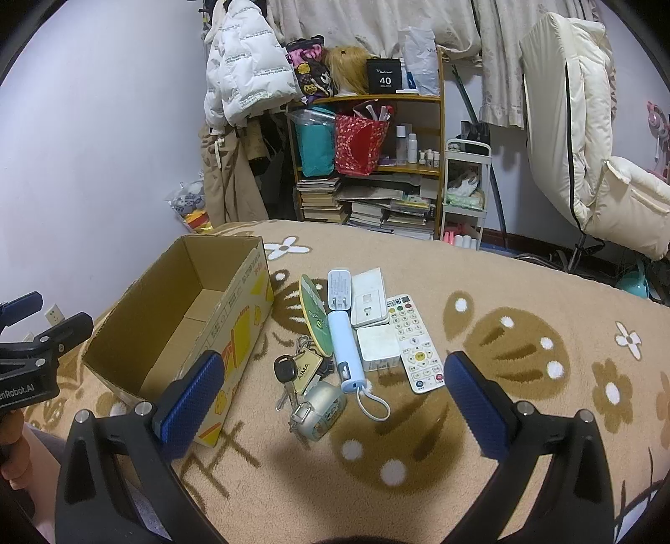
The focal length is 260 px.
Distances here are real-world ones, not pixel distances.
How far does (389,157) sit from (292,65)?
591mm

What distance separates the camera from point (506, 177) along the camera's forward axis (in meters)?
1.01

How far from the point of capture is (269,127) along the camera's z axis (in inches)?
43.80

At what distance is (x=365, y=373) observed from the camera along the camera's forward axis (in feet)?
0.92

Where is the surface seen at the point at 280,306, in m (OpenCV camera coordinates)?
(-0.078, 0.041, 0.377)

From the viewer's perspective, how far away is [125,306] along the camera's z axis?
0.781 ft

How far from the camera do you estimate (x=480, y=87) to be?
807mm

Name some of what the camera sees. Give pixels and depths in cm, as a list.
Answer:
- white remote (415, 343): 28.7 cm
- white flat adapter (369, 297): 34.5 cm
- bookshelf (408, 169): 98.7 cm
- white square charger (378, 347): 28.5 cm
- green-yellow paddle (315, 316): 32.0 cm
- blanket (523, 376): 23.2 cm

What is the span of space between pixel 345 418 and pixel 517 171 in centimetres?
134.5

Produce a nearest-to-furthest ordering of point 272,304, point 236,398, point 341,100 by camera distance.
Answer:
point 236,398, point 272,304, point 341,100

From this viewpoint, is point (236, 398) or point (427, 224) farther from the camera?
point (427, 224)

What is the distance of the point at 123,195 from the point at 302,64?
1.00 metres

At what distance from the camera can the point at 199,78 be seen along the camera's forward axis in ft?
3.26

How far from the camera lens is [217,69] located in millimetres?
673

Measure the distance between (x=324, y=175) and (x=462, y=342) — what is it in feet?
3.36

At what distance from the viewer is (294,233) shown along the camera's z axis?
56.1cm

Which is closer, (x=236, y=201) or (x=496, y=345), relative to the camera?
(x=496, y=345)

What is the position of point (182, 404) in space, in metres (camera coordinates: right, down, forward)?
(-0.049, 0.041, 0.066)
